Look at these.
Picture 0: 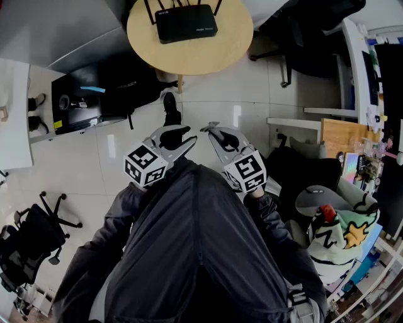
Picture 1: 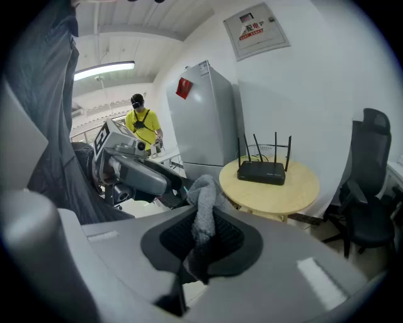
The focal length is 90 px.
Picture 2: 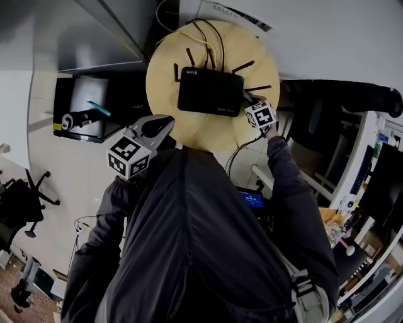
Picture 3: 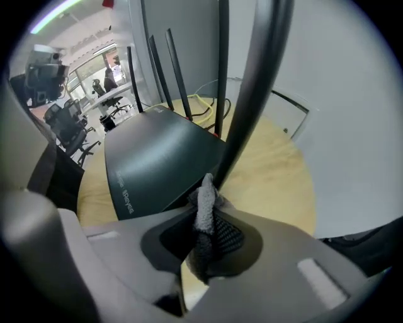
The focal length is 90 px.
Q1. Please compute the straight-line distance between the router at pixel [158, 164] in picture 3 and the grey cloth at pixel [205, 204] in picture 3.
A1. around 79 millimetres

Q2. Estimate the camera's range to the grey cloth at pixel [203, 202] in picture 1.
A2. around 100 millimetres

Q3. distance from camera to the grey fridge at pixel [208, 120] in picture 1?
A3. around 691 millimetres

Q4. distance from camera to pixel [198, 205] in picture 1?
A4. around 99 millimetres

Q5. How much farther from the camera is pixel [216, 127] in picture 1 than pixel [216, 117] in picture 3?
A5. 532 millimetres

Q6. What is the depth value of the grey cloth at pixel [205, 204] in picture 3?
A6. around 98 millimetres

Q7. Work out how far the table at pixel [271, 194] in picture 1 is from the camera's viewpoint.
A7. around 345 millimetres

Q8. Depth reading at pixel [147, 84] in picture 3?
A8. around 306 millimetres

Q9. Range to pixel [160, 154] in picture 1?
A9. around 1240 millimetres

